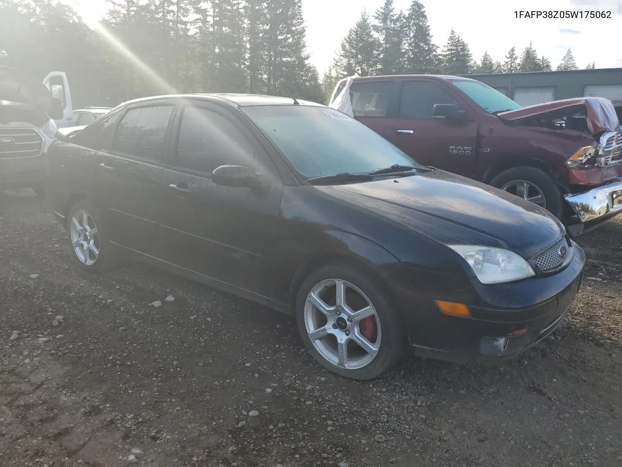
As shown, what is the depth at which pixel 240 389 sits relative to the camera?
2941mm

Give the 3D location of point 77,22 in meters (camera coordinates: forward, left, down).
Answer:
(46.19, 21.18, -19.15)

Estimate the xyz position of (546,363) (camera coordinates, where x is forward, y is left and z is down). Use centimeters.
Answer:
(323, -149, 82)

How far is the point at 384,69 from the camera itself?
6066cm

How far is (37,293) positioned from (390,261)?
319 centimetres

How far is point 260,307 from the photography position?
13.5 feet

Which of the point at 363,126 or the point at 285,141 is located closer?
the point at 285,141

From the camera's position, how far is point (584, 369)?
10.3ft

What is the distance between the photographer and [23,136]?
7980 millimetres

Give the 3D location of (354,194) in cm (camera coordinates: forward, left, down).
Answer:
(313, -27, -24)

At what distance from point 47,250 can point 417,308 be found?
14.6 ft

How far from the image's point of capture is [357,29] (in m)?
61.9

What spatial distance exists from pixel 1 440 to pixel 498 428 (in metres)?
2.46

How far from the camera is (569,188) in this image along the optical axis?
5578 mm

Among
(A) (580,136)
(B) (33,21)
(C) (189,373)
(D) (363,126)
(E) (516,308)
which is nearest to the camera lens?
(E) (516,308)

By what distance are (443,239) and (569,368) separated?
129 centimetres

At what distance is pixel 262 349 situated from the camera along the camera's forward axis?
11.3ft

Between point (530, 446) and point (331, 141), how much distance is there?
238cm

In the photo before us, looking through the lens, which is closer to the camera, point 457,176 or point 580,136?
point 457,176

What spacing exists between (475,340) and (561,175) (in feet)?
12.1

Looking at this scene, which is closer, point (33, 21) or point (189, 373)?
point (189, 373)

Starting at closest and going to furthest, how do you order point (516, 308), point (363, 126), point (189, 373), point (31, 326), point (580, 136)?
1. point (516, 308)
2. point (189, 373)
3. point (31, 326)
4. point (363, 126)
5. point (580, 136)

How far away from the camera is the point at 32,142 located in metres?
8.08
